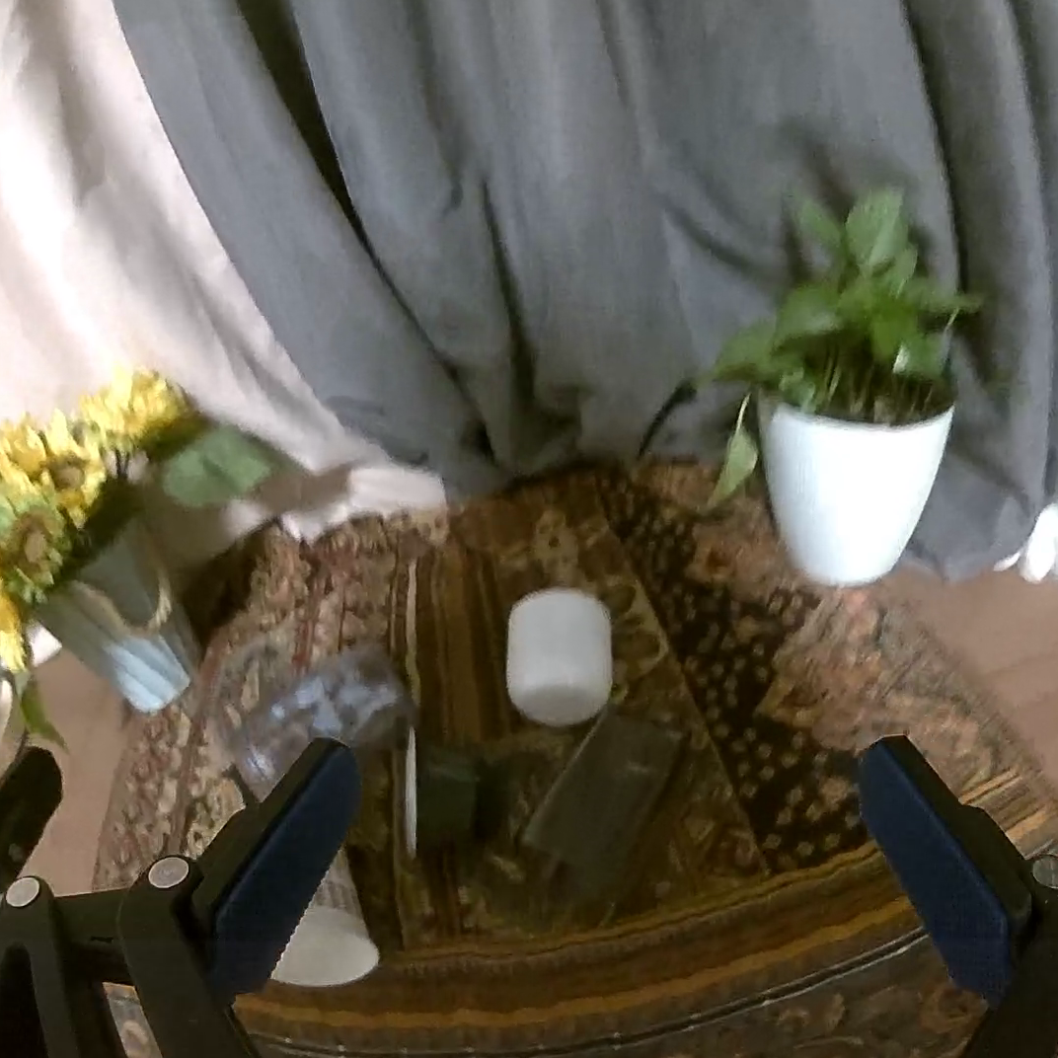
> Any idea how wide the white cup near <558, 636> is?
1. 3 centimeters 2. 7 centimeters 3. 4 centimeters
2
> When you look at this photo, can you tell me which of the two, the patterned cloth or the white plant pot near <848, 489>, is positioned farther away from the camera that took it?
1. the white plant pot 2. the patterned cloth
1
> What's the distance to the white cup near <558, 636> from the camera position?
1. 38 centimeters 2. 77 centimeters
1
